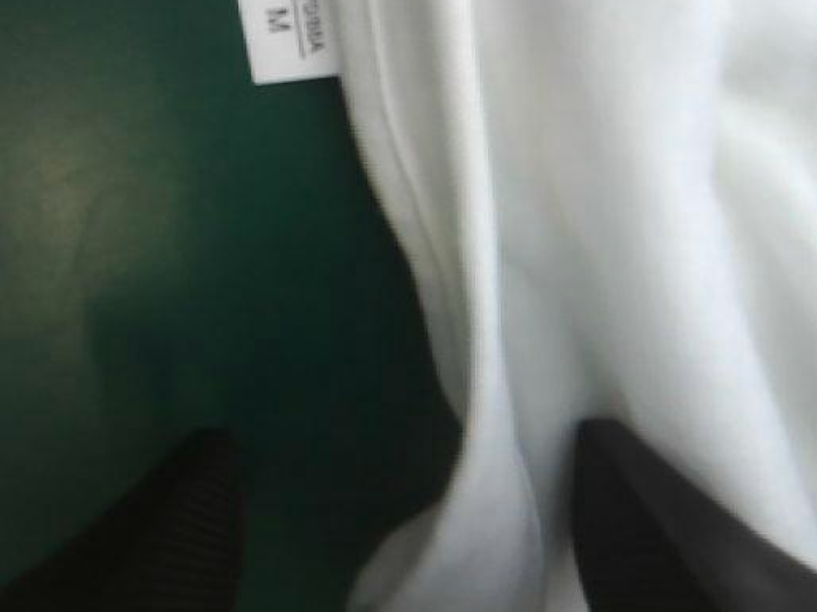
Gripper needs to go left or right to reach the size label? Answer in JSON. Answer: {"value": "left"}
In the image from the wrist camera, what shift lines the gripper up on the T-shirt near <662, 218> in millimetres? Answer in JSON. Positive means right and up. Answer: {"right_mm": 33, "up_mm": 42}
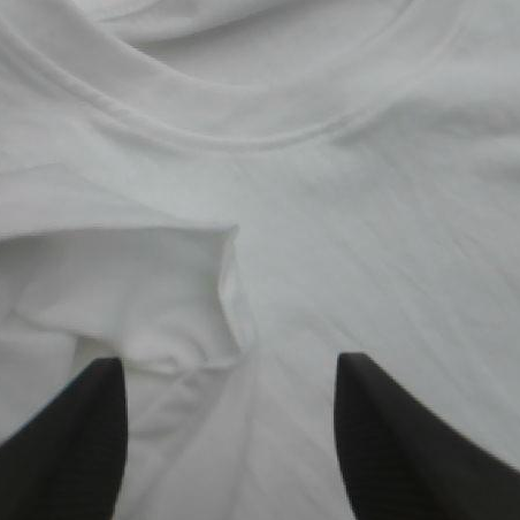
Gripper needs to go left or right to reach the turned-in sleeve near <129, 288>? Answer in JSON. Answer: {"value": "left"}
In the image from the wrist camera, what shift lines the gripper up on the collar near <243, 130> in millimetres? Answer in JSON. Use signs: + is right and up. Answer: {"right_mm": 6, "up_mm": 36}
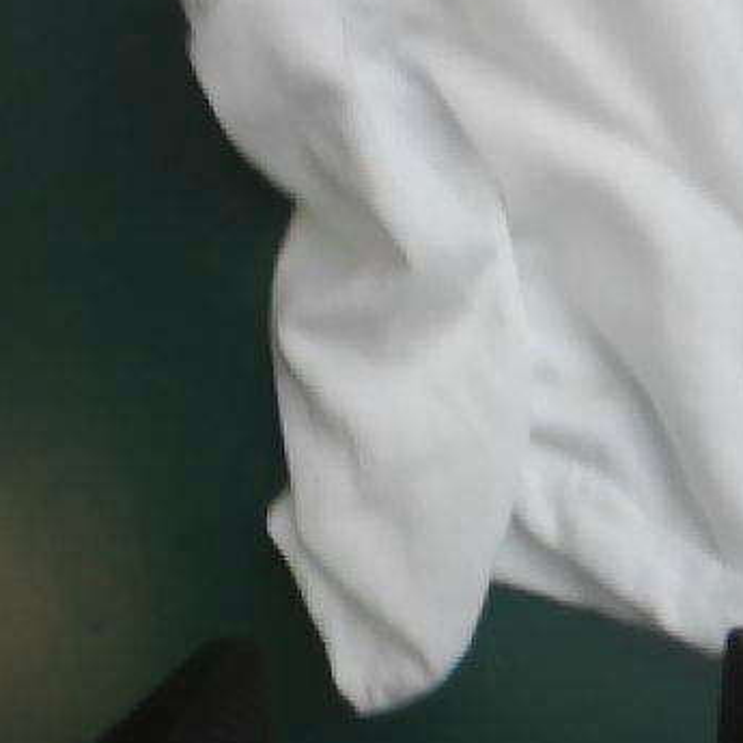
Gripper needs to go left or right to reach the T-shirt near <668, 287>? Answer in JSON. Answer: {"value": "right"}
